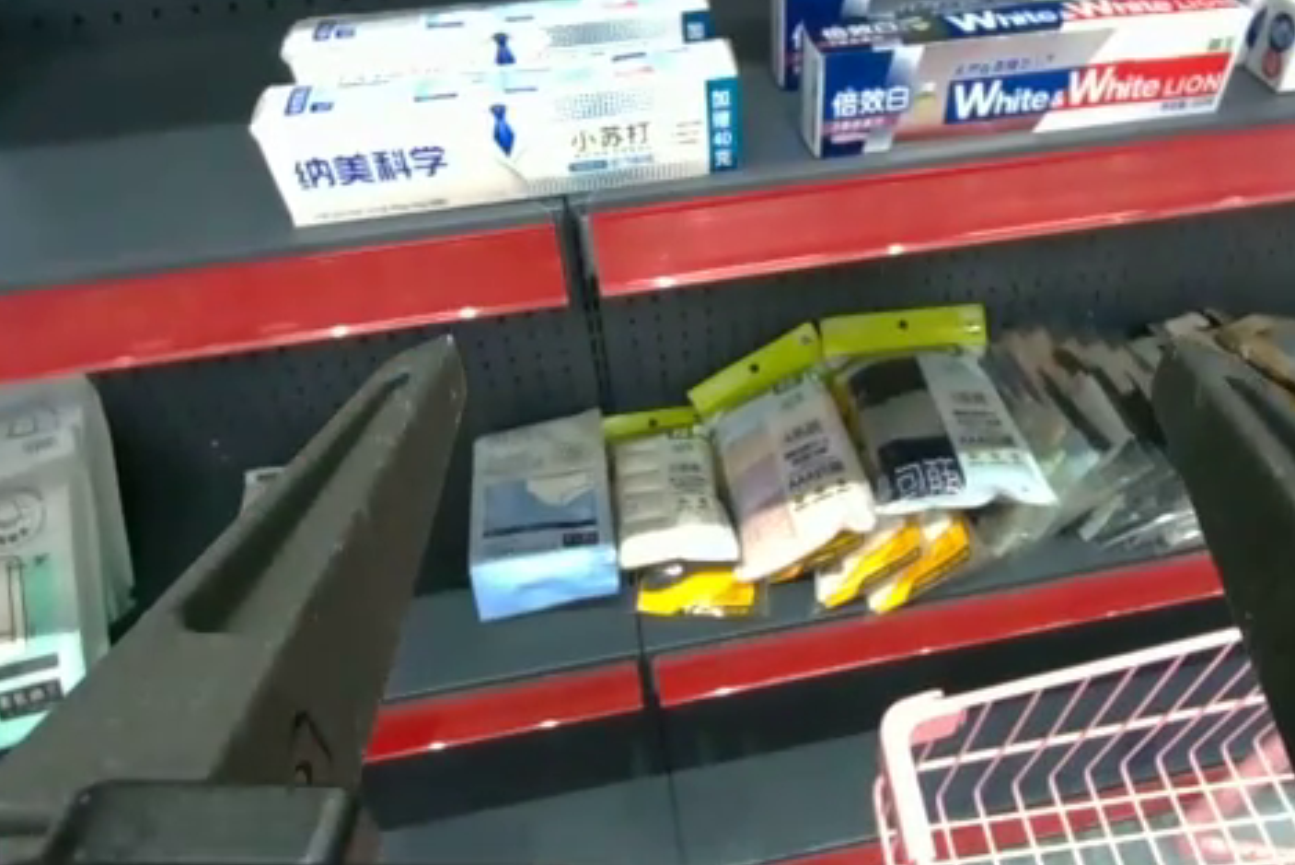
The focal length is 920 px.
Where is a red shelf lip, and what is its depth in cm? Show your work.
Position in the image: (807, 225)
Opposite edges: (1104, 146), (1114, 226)
Size in the image = sqrt((1114 - 1104)**2 + (226 - 146)**2) = 81 px
Physical size ~ 4.1 cm
Depth = focal length * physical size / size in the image = 920 * 4.1 / 81 = 46.6 cm
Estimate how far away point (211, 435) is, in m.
0.84
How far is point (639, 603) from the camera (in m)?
0.75
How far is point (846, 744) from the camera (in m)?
1.06
